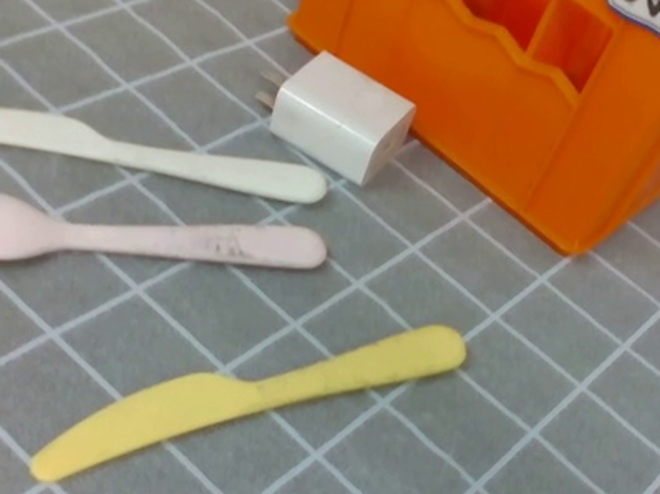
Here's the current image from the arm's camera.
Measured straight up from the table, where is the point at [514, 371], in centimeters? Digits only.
0.0

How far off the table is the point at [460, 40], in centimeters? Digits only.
6.2

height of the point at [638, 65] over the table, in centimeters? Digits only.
10.0

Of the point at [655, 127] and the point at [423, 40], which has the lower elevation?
point at [423, 40]

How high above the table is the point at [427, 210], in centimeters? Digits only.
0.0

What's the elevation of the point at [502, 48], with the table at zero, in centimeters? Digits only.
7.1

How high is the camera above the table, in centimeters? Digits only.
30.0

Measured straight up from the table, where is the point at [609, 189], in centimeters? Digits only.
4.4

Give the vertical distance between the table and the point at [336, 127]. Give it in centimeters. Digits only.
2.4

